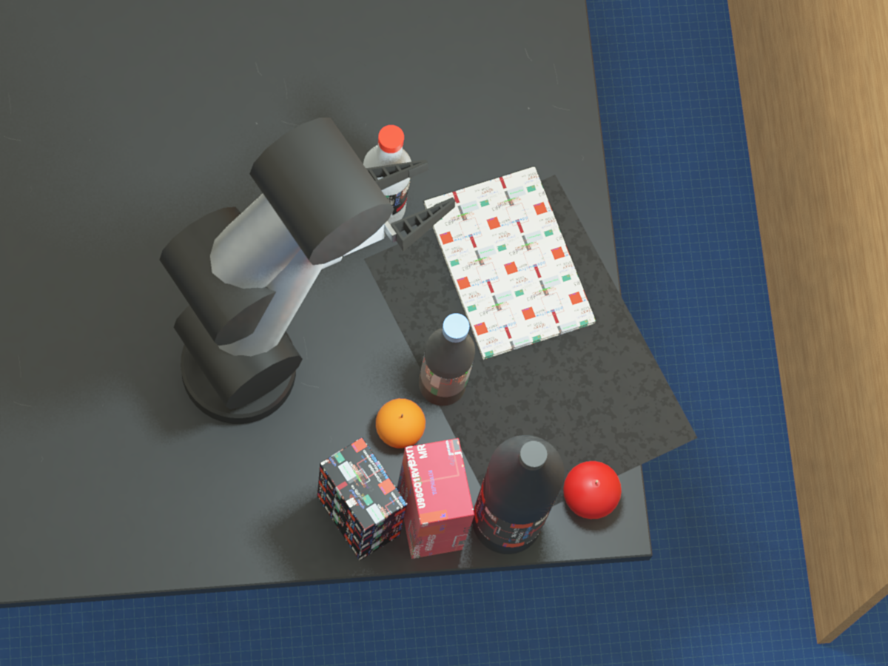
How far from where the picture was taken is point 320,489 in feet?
9.61

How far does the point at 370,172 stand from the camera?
2.85m

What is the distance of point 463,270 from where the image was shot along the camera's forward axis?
3072mm

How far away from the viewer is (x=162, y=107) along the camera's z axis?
3.12 metres

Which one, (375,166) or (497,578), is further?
(497,578)

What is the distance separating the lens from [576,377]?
304.9cm

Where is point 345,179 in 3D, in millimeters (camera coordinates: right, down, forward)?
(-105, -164, 2561)

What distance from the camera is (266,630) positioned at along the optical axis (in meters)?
3.60

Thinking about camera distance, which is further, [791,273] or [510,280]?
[791,273]

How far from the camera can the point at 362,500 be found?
2.81 meters

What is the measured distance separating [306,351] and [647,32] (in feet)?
3.85

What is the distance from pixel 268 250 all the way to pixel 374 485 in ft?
1.12

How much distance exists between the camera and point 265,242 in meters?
2.64

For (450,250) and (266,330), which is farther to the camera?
(450,250)

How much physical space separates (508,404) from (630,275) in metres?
0.84

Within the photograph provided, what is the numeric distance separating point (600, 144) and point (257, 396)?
1.913 feet

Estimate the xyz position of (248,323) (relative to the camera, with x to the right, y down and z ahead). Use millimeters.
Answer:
(-225, -11, 2764)
